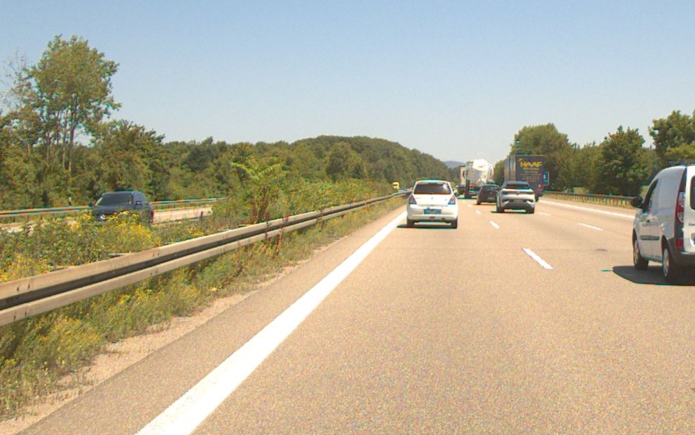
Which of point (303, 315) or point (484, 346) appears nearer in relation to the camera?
point (484, 346)

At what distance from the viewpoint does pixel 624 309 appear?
1363 cm

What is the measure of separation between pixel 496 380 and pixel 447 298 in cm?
639

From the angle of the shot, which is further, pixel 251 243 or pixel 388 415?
pixel 251 243

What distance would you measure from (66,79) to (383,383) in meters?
71.4

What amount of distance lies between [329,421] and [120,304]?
4.72 metres

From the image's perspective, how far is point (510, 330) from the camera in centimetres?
1169

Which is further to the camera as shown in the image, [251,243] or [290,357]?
[251,243]

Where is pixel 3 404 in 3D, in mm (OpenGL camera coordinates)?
(-2277, -1181, -7838)

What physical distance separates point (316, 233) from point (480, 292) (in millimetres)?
12496

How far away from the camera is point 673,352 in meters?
10.2

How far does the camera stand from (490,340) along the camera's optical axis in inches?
432

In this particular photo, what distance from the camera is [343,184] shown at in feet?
134

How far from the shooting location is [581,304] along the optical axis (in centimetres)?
1412

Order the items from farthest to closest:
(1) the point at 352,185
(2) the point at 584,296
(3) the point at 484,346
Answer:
1. (1) the point at 352,185
2. (2) the point at 584,296
3. (3) the point at 484,346

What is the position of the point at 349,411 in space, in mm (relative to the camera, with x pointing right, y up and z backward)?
(20, -1241, -7648)

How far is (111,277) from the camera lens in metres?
11.3

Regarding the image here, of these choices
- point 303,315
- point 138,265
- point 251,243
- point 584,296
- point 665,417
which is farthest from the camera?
point 251,243

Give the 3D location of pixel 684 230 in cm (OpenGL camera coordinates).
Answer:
(496, -19, -1620)

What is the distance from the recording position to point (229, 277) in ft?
54.1

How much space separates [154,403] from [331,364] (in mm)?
1970

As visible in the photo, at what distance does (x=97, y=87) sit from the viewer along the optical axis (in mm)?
81486

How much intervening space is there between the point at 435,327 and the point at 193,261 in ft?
13.2
